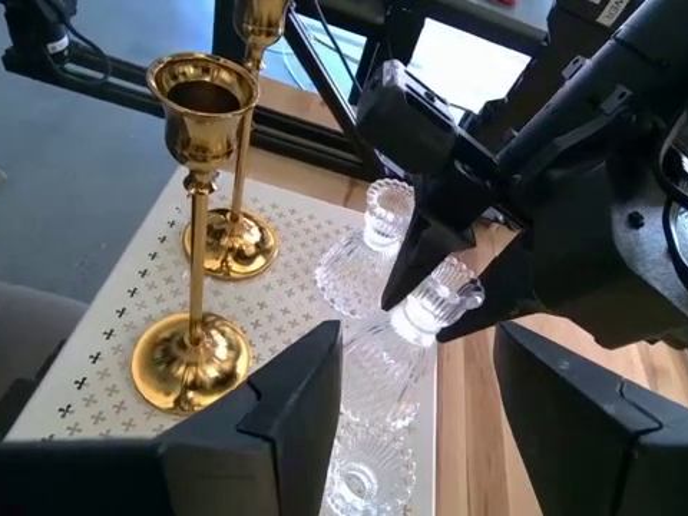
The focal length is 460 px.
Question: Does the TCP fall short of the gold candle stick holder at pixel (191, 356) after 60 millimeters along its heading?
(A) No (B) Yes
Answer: B

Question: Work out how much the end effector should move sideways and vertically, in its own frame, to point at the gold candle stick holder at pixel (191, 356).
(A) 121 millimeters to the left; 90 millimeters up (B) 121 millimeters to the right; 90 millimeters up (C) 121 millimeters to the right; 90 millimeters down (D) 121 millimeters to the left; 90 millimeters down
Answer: D

